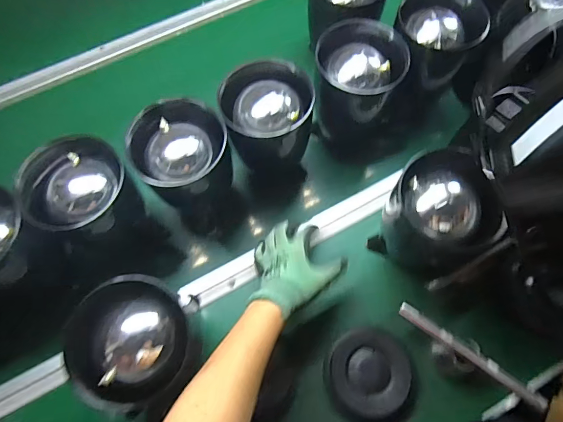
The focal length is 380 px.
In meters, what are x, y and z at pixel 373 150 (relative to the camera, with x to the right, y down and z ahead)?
(0.169, -0.111, 0.693)

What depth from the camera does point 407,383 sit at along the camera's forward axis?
0.514 meters

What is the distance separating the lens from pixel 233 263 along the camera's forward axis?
0.617 meters

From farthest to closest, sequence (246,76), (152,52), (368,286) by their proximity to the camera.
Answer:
(152,52) → (368,286) → (246,76)

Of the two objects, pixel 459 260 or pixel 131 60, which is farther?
pixel 131 60

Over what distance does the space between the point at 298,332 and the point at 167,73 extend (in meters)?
0.637

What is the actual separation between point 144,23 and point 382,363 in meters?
0.924

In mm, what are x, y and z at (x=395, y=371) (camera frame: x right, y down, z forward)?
(158, 223, 522)

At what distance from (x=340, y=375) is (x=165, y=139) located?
407 mm

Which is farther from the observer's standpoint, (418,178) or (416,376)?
(416,376)

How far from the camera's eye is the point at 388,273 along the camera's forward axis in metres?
0.605

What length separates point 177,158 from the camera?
51.1cm

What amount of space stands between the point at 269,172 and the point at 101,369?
1.440 feet

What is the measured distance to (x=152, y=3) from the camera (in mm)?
918

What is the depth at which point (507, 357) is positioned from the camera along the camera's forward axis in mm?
555

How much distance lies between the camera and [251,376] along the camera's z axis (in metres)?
0.378

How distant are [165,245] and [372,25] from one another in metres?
0.462

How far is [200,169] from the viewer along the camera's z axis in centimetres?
51.7

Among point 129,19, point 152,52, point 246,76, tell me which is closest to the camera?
point 246,76

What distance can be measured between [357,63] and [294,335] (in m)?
0.412

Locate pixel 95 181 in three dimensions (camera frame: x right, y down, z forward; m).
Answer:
(-0.249, -0.039, 0.503)

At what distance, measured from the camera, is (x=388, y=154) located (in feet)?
2.296

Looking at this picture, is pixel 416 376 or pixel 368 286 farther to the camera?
pixel 368 286
